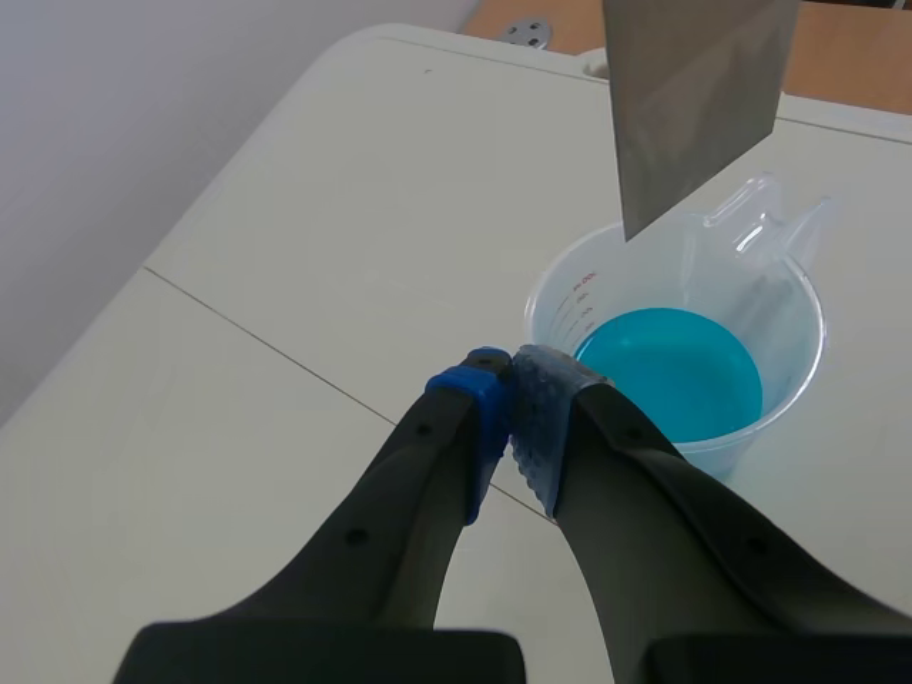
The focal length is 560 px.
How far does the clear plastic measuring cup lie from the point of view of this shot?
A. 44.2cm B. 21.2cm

B.

